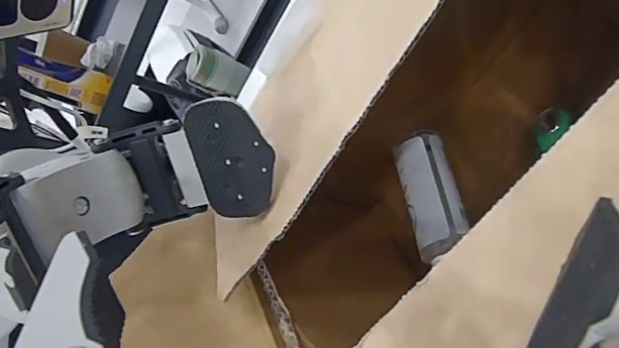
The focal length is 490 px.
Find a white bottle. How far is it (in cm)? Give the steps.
Position in the image: (430, 198)
Edge pixels: (406, 204), (457, 190)
Size in pixels = sqrt((457 - 406)^2 + (204 - 190)^2) = 53 px
True size ≈ 3.8 cm
Depth = focal length * true size / size in pixels = 490 * 3.8 / 53 = 35.1 cm
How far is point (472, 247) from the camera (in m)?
0.17
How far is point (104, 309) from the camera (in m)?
0.10
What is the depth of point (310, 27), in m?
0.27
